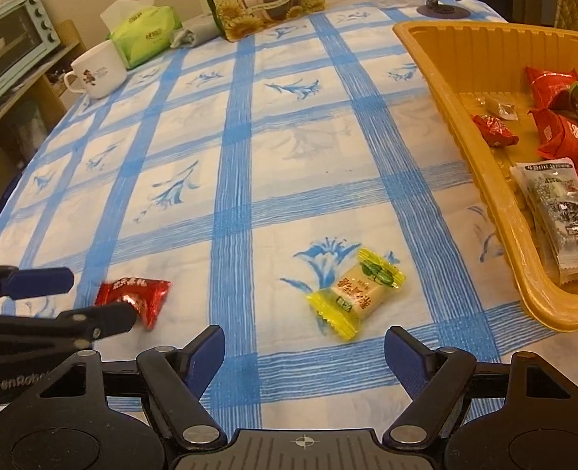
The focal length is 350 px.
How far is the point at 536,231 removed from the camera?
0.563 feet

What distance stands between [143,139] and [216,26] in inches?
12.05

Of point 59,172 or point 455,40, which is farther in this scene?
point 59,172

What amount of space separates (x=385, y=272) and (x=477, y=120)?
0.487 ft

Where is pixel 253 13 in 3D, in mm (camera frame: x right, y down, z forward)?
(-60, -355, 487)

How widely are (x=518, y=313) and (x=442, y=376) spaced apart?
114mm

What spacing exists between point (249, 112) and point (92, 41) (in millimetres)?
1272

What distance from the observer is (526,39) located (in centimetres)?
23.4

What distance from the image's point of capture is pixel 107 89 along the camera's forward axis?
0.513 metres

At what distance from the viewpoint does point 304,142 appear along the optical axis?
28.2cm

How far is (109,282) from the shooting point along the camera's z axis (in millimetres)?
239

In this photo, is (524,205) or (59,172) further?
(59,172)

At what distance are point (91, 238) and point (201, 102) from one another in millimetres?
199

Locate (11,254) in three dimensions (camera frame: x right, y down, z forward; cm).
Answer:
(-31.4, 1.8, 30.9)

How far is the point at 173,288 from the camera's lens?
0.220m

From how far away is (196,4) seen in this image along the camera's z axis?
105.3 cm

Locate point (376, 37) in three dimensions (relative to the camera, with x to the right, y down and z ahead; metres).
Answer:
(0.112, -0.260, 0.403)

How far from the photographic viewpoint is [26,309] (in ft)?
0.809

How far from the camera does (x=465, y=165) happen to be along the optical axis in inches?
8.86

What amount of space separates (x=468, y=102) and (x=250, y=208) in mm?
210

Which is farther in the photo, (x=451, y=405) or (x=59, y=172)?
(x=59, y=172)

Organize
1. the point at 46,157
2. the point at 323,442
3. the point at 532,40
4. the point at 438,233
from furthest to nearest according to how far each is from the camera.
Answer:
1. the point at 46,157
2. the point at 532,40
3. the point at 438,233
4. the point at 323,442

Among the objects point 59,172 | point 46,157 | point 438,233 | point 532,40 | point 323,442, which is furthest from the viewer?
point 46,157
